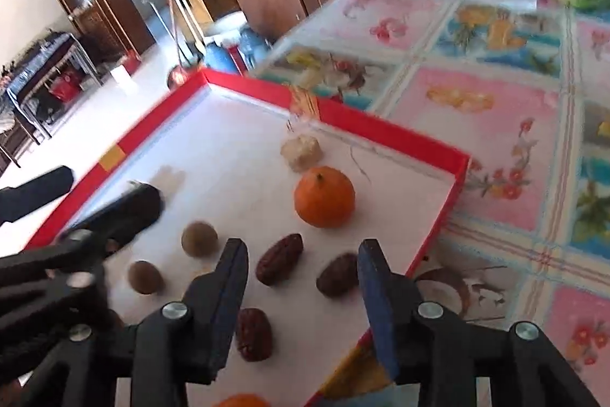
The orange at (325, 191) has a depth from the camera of 17 cm.
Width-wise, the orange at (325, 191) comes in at 3 cm.
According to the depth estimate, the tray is 27 cm from the camera.
